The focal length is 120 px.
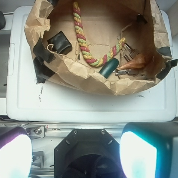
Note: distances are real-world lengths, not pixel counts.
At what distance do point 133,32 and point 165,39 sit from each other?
0.116 m

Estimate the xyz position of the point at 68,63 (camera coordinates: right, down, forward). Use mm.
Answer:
(-30, -38, 180)

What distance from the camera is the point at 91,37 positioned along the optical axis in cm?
30.4

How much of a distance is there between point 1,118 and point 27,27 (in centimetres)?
23.0

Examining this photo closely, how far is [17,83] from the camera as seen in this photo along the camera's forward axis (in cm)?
26.9

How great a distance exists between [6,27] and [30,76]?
0.172m

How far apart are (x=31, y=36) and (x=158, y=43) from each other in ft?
0.688

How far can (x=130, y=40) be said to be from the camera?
309 millimetres

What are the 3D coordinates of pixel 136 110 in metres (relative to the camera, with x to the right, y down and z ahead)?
(0.110, 0.050, 0.293)

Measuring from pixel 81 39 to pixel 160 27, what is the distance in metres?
0.157

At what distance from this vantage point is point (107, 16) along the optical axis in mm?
307

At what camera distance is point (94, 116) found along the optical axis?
0.920ft

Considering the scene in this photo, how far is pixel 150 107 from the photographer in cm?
29.9

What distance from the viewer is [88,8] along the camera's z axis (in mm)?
294

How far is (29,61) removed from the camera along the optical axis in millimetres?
276

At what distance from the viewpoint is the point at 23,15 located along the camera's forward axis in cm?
28.7

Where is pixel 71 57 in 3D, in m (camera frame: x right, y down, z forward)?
(-0.040, -0.074, 0.292)

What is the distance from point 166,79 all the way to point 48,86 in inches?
11.23
